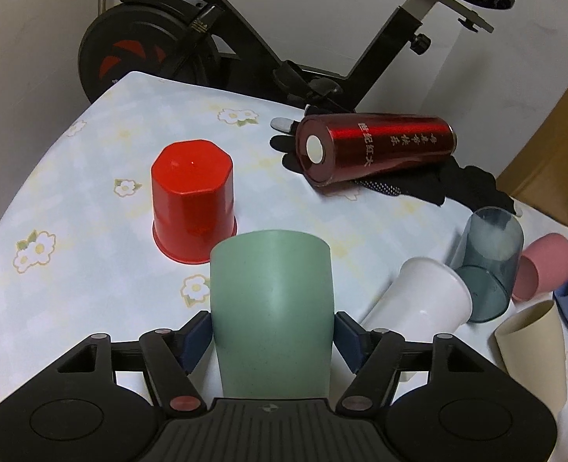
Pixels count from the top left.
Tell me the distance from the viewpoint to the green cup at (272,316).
approximately 116 millimetres

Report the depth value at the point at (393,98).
approximately 880 millimetres

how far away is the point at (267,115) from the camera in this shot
approximately 305 millimetres

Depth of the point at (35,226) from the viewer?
approximately 175 millimetres

